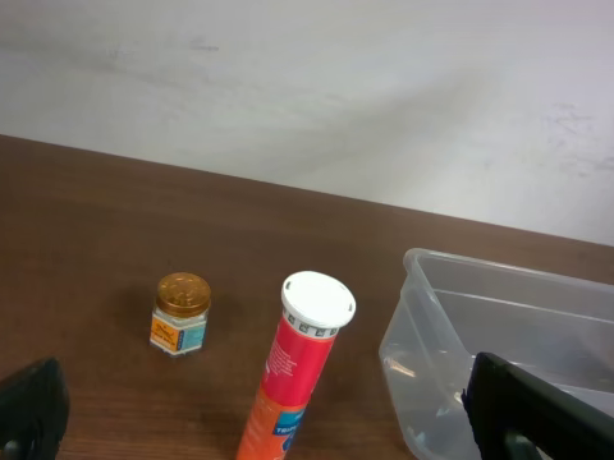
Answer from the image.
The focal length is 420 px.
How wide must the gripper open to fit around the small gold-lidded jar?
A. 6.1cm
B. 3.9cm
B

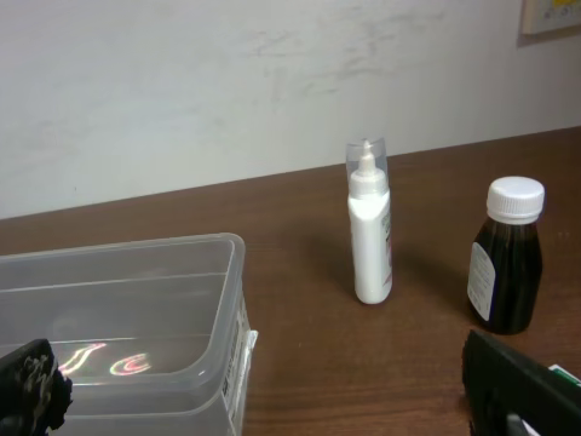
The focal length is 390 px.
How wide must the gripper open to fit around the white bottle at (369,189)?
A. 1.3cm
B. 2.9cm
B

